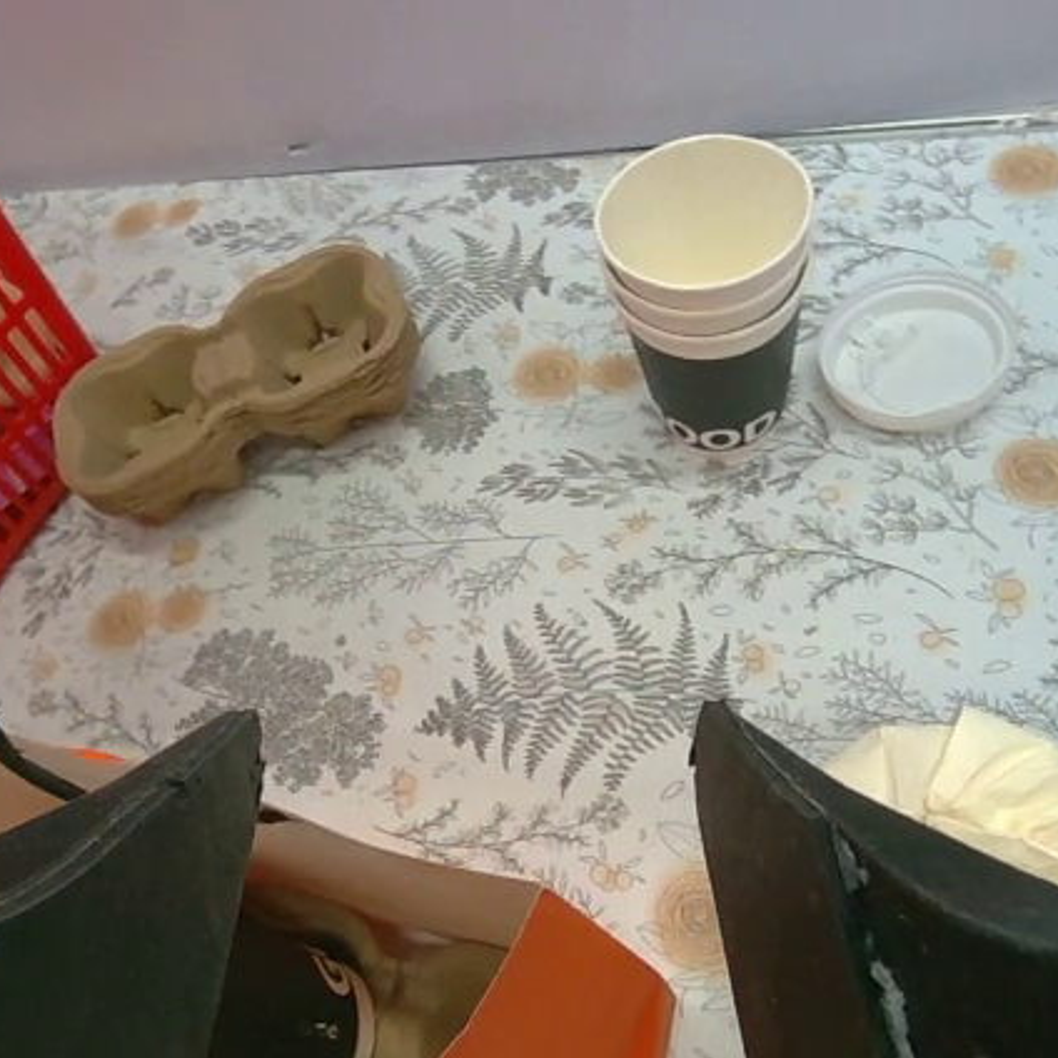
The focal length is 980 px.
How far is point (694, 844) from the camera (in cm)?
43.0
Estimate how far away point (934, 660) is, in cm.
43.7
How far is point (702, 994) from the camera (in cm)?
40.2
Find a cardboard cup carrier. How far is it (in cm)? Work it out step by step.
Pixel: (235, 375)
Edges: (60, 471), (405, 306)
Apparent size = √((405 - 60)² + (471 - 306)²) = 382 px
Actual size ≈ 21.4 cm
Distance from the camera = focal length · actual size / apparent size = 980 · 21.4 / 382 = 54.9 cm
